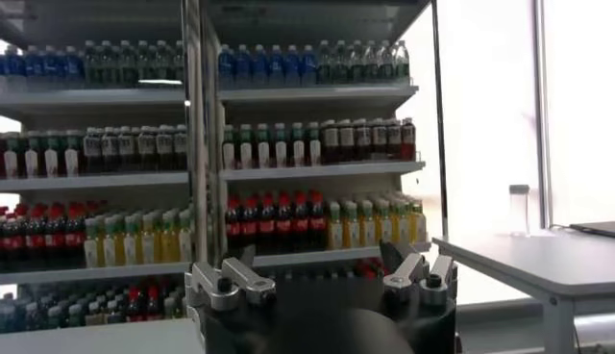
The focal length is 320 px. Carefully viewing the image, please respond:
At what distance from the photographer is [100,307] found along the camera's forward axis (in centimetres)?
124.9

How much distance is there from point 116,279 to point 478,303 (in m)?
2.070

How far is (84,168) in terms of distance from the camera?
1290mm

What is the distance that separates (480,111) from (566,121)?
0.623m

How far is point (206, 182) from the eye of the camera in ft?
3.896

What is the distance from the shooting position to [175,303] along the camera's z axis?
126.9 cm

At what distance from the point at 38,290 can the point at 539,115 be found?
113.67 inches

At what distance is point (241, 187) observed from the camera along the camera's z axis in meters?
1.596

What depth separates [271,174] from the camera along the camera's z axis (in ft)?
4.314

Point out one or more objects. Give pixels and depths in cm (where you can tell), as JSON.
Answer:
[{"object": "pale table", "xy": [538, 265], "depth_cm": 80.6}, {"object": "small clear container", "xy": [519, 208]}]

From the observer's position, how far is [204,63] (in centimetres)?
121.7

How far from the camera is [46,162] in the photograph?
1.253 meters

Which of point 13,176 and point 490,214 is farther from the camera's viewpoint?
point 490,214

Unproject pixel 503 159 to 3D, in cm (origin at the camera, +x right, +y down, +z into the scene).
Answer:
(123.3, -13.9, 203.6)

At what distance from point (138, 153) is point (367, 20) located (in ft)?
3.941

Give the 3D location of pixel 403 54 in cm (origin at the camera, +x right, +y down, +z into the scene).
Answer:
(41.3, -56.7, 142.6)

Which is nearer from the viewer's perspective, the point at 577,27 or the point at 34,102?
the point at 34,102
